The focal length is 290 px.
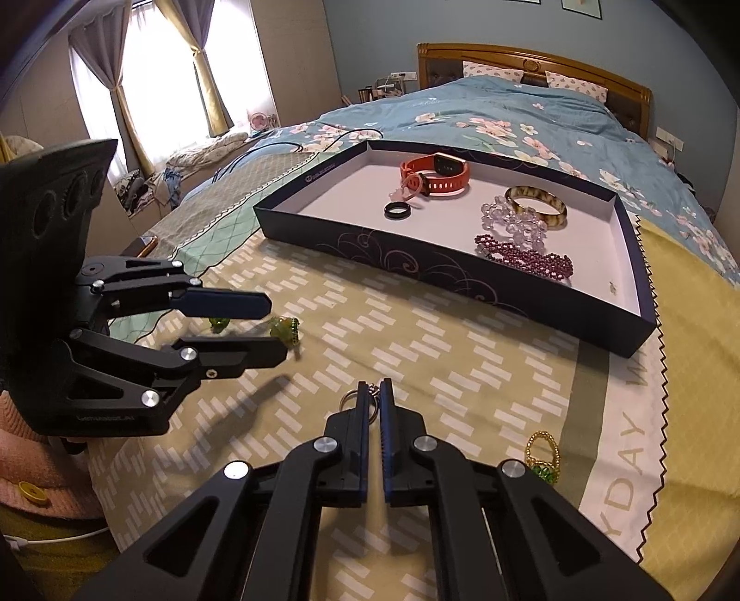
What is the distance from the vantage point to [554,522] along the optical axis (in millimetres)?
45

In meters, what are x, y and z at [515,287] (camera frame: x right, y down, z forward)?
(0.076, -0.017, 0.135)

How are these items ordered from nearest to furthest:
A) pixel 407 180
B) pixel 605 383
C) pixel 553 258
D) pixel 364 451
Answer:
pixel 364 451 < pixel 605 383 < pixel 553 258 < pixel 407 180

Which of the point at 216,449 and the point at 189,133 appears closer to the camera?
the point at 216,449

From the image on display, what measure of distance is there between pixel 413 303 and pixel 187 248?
0.822 feet

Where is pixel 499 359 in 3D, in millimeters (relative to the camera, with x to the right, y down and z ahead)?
(65, 20, 133)

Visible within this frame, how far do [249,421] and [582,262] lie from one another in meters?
0.244

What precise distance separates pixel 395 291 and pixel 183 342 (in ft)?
0.400

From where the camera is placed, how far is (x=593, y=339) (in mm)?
124

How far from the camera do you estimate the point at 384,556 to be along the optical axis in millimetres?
83

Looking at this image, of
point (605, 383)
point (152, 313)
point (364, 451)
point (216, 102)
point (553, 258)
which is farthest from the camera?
point (216, 102)

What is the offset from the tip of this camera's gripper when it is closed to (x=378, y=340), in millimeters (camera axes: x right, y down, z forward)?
(3, -26, 22)

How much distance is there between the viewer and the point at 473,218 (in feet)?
0.698

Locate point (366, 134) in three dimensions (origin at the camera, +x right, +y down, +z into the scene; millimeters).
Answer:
(-16, -609, 791)

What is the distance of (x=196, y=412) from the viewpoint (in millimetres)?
134

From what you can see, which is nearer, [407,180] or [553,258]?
[553,258]

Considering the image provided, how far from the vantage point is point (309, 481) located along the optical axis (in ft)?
0.202

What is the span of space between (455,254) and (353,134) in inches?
35.23

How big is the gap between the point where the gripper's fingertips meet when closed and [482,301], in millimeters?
84

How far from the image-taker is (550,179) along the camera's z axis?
0.219 m

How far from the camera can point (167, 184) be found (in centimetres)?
141.9

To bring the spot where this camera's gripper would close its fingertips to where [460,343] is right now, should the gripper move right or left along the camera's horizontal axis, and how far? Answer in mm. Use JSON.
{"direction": "right", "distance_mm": 45}

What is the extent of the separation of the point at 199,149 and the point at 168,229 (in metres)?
2.036

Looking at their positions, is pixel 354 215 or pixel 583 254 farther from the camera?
pixel 354 215

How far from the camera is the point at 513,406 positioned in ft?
0.381

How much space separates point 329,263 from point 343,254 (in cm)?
1.2

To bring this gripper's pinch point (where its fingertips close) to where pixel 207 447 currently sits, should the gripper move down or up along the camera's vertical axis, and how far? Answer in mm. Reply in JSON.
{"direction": "down", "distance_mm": 30}
